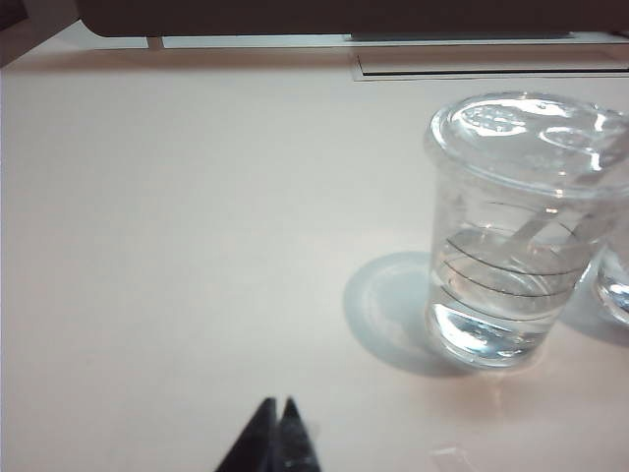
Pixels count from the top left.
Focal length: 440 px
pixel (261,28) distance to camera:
705 millimetres
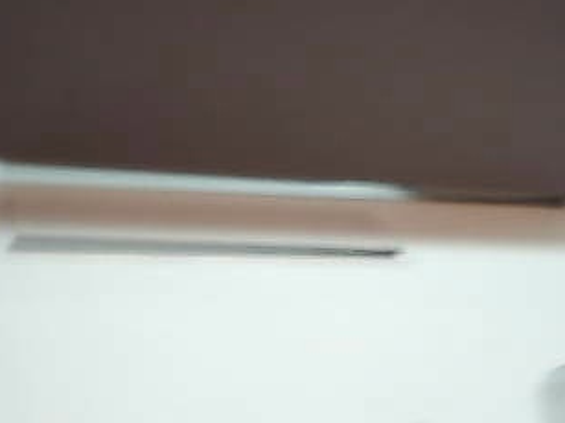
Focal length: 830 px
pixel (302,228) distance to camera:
860 millimetres
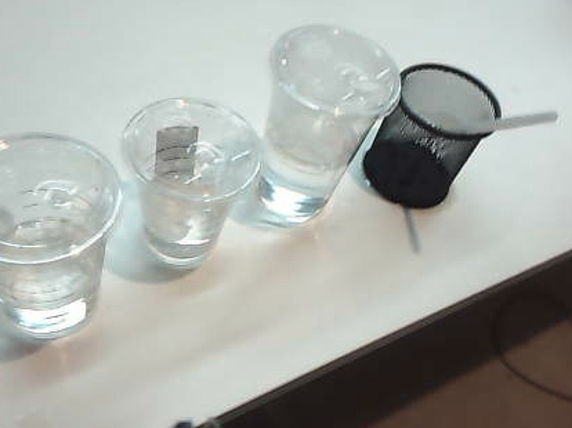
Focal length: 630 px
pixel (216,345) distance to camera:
460 millimetres
